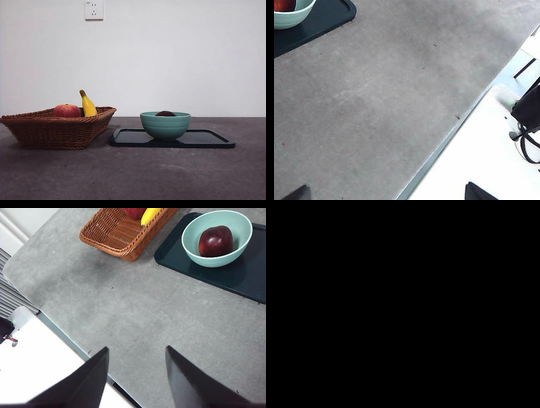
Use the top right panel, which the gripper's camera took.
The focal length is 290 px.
<question>how much left or right till im lined up with the bowl at [306, 0]
a) 12.4 cm to the left b) 12.4 cm to the right</question>
<answer>a</answer>
<question>Would the hand remain short of the bowl at [306, 0] following a 55 cm forward move along its axis?
a) No b) Yes</question>
<answer>a</answer>
<question>To point my fingers straight at the bowl at [306, 0], up or down in my image?
a) down b) up</question>
<answer>b</answer>
